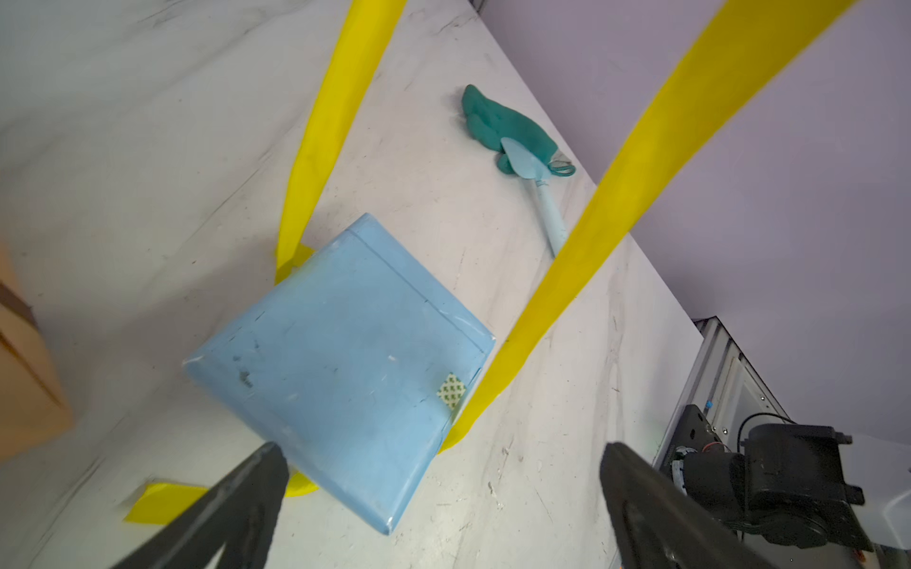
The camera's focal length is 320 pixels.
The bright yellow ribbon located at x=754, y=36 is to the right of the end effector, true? yes
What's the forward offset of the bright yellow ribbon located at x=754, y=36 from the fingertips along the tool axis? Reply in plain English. The along-axis distance from the fingertips to the bright yellow ribbon located at x=754, y=36 works out to 16 mm.
